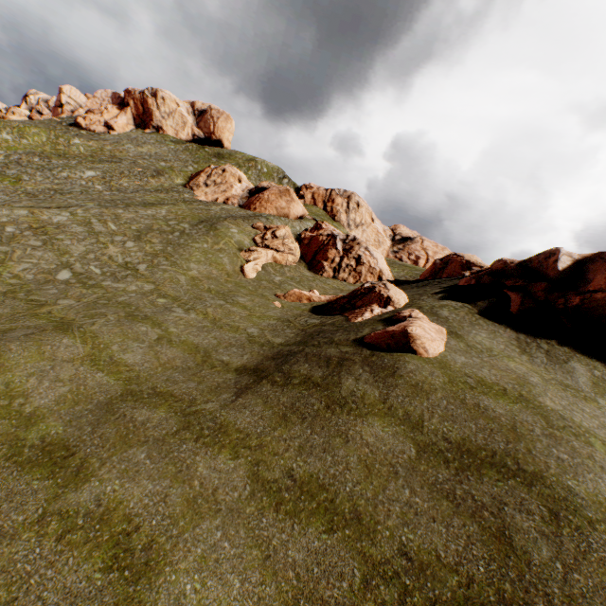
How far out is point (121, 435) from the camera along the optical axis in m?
8.68

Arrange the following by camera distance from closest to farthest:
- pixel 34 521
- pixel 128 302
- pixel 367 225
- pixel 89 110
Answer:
pixel 34 521
pixel 128 302
pixel 367 225
pixel 89 110

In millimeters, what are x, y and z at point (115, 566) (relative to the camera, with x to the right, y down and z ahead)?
(-3623, 5082, 5840)

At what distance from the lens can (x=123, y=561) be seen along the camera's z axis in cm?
594

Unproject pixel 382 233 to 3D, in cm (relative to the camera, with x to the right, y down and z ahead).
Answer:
(1696, -1493, 6500)

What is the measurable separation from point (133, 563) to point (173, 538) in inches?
29.9

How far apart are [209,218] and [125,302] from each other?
1919 cm

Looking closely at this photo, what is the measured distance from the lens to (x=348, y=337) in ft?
48.0

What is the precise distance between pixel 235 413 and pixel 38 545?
198 inches

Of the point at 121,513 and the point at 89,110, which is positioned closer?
the point at 121,513

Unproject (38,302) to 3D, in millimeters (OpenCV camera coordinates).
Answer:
(-13989, -25, 16016)

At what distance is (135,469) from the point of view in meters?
7.70

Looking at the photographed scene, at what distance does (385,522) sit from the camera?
23.1 ft

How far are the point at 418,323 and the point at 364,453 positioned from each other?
23.7 feet

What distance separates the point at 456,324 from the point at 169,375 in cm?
1387

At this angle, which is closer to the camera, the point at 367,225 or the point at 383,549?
the point at 383,549

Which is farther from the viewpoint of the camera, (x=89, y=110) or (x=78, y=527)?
(x=89, y=110)

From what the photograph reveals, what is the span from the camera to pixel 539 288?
55.3 ft

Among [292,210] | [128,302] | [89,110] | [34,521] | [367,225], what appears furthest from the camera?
[89,110]

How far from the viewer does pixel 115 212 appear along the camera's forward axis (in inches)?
1195

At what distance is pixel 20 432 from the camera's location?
844cm

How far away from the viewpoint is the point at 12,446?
26.2ft

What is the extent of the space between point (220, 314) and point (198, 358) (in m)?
5.48
